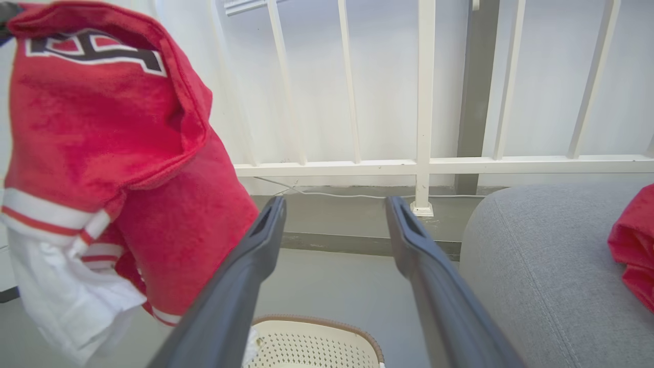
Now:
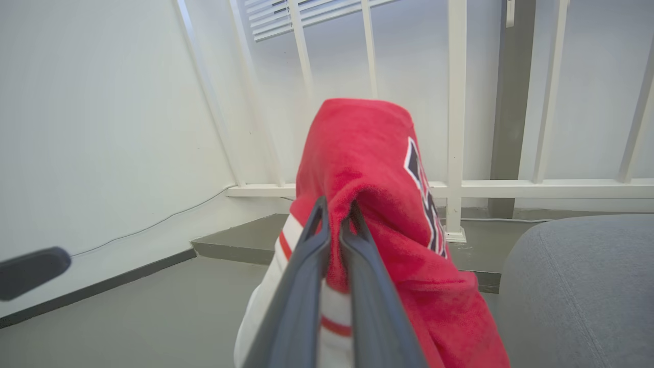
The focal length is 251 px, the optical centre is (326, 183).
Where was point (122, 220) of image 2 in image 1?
hidden
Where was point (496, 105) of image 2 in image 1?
[462, 86]
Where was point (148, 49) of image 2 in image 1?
hidden
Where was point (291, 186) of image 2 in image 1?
[266, 165]
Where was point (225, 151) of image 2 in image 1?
hidden
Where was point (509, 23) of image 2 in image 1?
[475, 7]
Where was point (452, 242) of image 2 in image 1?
[421, 216]
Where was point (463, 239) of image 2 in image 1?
[430, 213]
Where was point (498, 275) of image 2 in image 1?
[459, 243]
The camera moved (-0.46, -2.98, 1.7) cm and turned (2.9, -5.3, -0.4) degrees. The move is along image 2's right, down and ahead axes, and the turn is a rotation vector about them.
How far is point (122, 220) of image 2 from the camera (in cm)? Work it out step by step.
Same point in image 1: hidden, so can't triangulate
Depth ~ 88.4 cm
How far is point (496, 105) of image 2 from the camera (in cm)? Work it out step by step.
Same point in image 1: (462, 86)
Lens distortion: small
With the camera's turn undone = (462, 86) rotated by (-2.9, 5.3, 0.4) degrees = (491, 96)
Shift in y = 96 - 105 = -9 px, too small to triangulate
Depth ~ 75.5 cm
